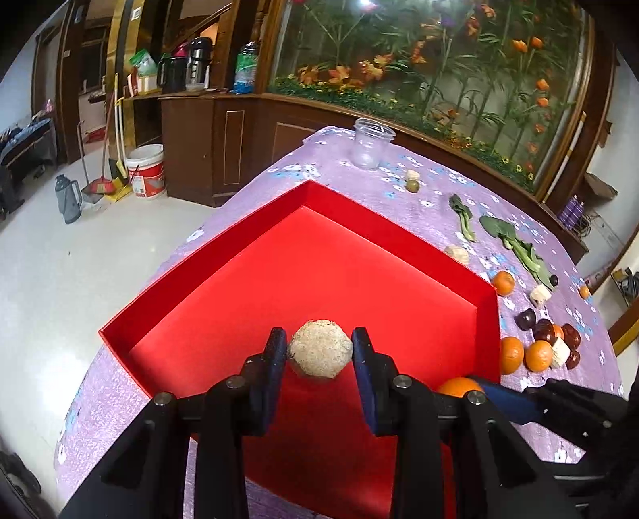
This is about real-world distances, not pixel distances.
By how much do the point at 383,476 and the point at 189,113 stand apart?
1568mm

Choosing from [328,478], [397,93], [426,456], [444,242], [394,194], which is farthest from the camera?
[397,93]

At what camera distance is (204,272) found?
0.164m

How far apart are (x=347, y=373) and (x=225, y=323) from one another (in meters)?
0.087

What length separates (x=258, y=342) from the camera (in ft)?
0.492

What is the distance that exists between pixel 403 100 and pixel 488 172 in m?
0.612

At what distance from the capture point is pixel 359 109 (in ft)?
3.697

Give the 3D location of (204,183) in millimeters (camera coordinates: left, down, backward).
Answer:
(713, -481, -1379)

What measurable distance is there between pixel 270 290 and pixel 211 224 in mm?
117

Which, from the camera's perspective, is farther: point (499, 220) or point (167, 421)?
point (499, 220)

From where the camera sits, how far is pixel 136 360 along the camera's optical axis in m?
0.112

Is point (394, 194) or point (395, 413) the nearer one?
point (395, 413)

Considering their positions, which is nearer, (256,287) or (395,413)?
(395,413)

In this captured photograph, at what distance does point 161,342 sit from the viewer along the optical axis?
0.127 m

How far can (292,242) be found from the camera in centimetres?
22.5

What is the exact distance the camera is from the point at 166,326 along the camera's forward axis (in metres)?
0.136

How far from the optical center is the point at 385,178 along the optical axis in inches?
16.71

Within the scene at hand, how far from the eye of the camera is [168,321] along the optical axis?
13.9 centimetres

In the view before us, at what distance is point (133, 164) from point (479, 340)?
1918 millimetres

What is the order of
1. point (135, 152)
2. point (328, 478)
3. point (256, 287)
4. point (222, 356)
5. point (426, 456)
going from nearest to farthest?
point (426, 456)
point (328, 478)
point (222, 356)
point (256, 287)
point (135, 152)

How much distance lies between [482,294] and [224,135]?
1.428 m

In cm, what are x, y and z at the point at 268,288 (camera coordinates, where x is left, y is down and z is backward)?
(3.8, 2.1, -18.1)

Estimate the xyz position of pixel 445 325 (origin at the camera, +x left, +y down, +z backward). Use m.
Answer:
(-0.116, 0.060, -0.202)
